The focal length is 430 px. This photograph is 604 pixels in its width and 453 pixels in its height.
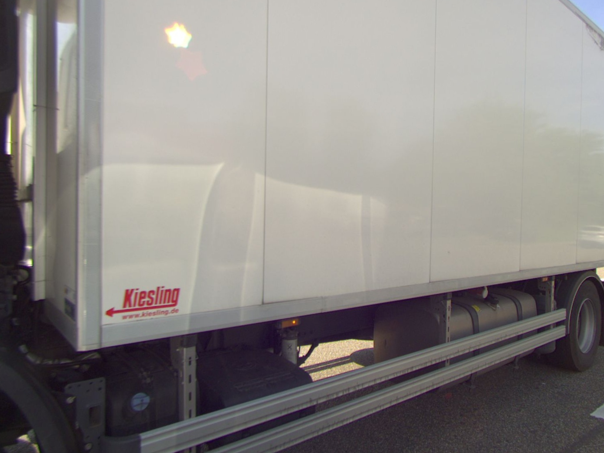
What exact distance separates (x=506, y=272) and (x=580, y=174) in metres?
1.82

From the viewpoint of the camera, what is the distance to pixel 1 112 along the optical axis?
1650mm

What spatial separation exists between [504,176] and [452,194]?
709 mm

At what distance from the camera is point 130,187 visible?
1523 millimetres

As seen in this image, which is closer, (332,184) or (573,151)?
(332,184)

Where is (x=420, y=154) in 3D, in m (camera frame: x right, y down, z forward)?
(0.74, -0.43, 2.67)

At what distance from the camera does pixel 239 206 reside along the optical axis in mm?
1775

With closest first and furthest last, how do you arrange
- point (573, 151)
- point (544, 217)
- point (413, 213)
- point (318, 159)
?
point (318, 159), point (413, 213), point (544, 217), point (573, 151)

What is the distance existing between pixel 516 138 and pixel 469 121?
2.27ft

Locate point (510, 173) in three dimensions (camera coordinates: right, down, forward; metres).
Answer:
(1.63, -0.40, 3.32)

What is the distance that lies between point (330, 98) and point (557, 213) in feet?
9.69

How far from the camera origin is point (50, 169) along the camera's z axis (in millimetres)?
1633

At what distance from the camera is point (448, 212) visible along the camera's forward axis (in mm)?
2860

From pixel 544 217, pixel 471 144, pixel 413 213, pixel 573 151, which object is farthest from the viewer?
pixel 573 151

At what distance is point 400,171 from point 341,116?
672 mm

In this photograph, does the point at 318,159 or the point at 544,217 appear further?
the point at 544,217

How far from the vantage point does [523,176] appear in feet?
11.3

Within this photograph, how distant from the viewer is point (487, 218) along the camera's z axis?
10.3 ft

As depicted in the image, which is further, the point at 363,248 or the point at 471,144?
the point at 471,144

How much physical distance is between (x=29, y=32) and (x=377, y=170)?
5.37 feet

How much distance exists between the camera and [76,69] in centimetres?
164

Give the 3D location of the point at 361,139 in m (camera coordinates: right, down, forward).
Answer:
(0.33, -0.45, 2.33)

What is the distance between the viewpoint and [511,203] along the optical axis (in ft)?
11.0
